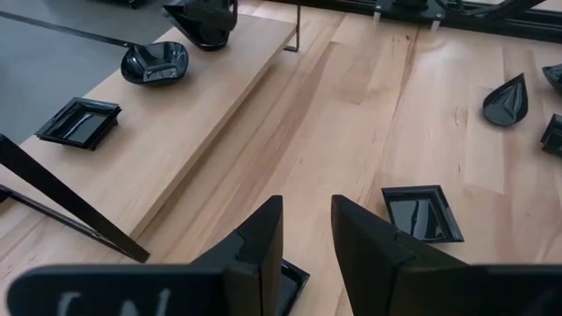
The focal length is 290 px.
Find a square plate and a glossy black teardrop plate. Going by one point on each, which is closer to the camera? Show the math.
Square plate: pixel (79, 126), depth ≈ 31.4 cm
Glossy black teardrop plate: pixel (506, 102), depth ≈ 37.3 cm
Depths: 31.4 < 37.3
Closer: square plate
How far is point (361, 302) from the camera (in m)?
0.077
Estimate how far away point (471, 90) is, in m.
0.413
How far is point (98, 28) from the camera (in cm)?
238.9
